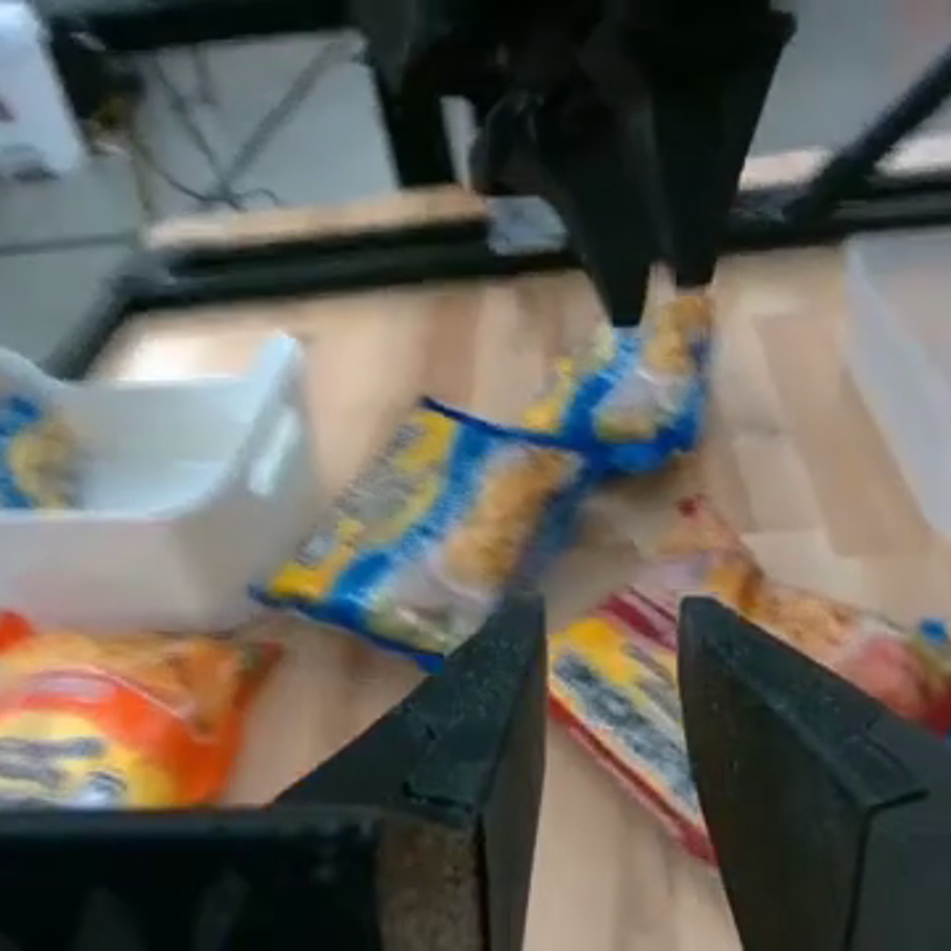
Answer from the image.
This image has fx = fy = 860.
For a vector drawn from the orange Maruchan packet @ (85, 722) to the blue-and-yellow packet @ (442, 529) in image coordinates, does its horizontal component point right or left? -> Right
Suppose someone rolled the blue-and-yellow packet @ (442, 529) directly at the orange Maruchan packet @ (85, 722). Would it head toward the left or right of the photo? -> Left
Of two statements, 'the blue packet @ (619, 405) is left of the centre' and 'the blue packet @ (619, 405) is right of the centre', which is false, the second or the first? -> The first
